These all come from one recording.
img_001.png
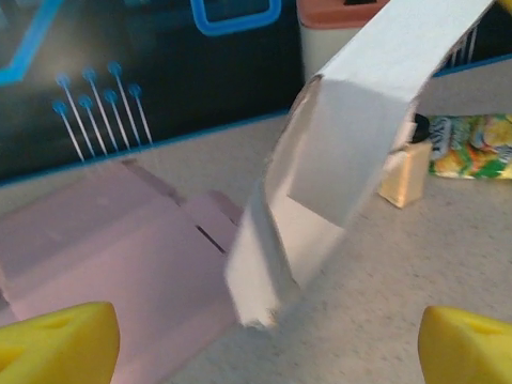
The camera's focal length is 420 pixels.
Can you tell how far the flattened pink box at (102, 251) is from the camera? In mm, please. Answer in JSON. {"estimate_mm": 454}
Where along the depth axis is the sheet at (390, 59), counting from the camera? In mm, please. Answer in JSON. {"estimate_mm": 104}
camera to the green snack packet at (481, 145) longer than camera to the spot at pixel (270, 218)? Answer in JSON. {"estimate": true}
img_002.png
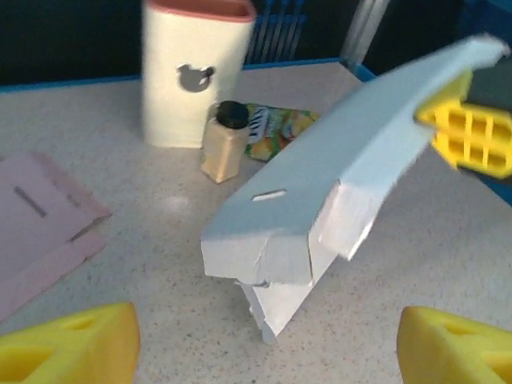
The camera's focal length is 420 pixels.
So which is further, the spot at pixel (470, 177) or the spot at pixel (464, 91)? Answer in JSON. {"estimate": "spot at pixel (470, 177)"}
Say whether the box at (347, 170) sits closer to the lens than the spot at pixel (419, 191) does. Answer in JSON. {"estimate": true}
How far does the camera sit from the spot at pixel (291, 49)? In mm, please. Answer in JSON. {"estimate_mm": 888}
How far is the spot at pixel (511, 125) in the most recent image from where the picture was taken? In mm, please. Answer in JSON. {"estimate_mm": 200}
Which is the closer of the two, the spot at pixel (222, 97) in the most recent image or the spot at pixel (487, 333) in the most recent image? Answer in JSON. {"estimate": "spot at pixel (487, 333) in the most recent image"}
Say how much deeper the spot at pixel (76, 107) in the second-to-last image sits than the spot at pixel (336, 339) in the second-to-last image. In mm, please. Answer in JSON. {"estimate_mm": 237}
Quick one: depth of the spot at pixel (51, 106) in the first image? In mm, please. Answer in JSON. {"estimate_mm": 604}
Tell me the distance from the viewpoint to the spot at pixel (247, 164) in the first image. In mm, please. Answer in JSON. {"estimate_mm": 594}
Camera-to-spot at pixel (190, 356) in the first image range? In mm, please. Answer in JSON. {"estimate_mm": 382}
